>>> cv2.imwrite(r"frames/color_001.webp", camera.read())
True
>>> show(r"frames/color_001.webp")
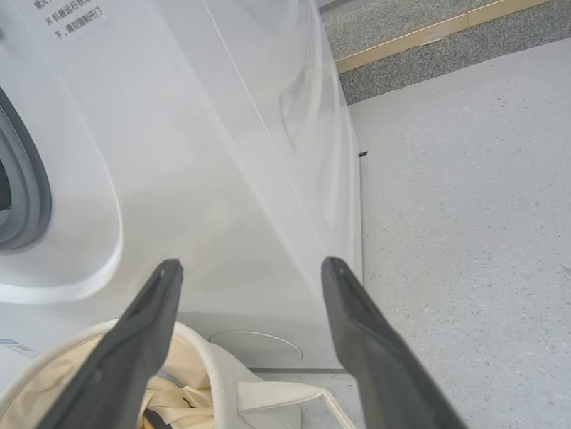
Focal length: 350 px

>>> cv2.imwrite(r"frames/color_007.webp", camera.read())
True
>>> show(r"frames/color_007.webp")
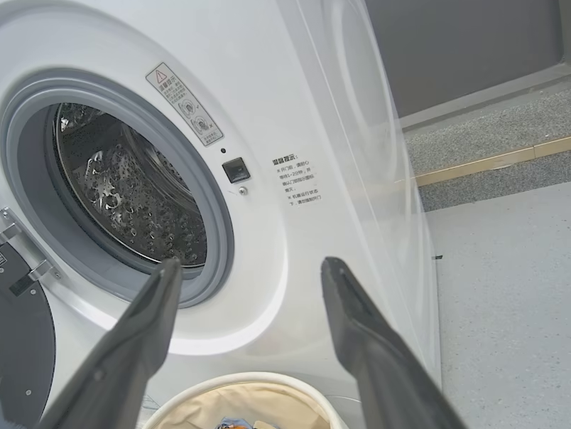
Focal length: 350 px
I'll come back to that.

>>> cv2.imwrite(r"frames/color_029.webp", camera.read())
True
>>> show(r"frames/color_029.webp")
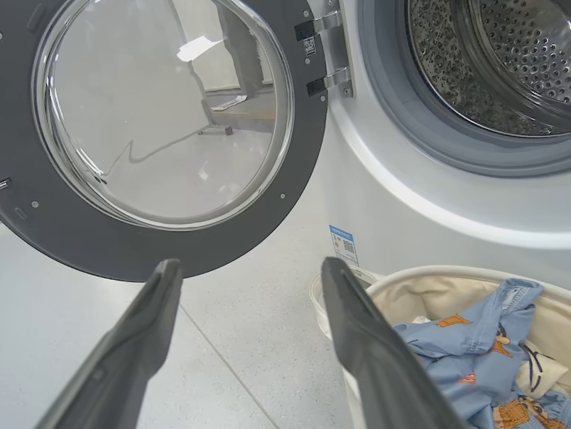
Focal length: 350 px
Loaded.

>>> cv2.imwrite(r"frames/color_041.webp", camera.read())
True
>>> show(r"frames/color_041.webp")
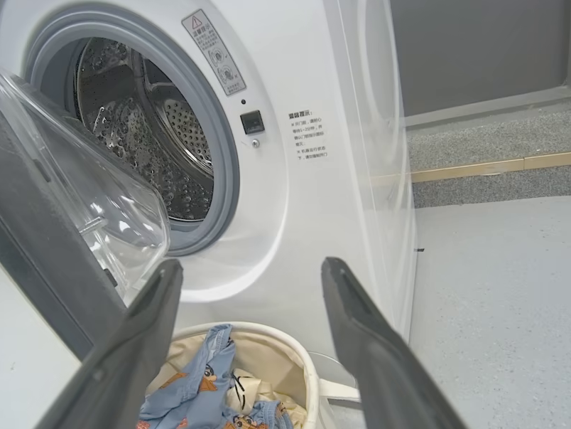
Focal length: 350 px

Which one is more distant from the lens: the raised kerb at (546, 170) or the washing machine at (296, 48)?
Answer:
I think the raised kerb.
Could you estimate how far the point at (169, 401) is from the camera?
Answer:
Around 16.1 inches.
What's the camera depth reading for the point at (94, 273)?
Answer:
The depth is 8.3 inches.
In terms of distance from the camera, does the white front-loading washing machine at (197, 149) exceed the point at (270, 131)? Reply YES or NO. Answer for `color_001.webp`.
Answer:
NO
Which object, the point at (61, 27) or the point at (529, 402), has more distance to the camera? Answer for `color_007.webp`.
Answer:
That would be the point at (529, 402).
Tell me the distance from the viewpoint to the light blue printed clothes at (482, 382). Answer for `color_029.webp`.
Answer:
Around 13.2 inches.
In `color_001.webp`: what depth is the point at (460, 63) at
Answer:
Looks like 31.3 inches.
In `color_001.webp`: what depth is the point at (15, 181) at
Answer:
Approximately 10.1 inches.
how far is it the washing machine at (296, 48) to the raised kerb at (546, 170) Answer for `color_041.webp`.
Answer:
Close to 34.4 inches.
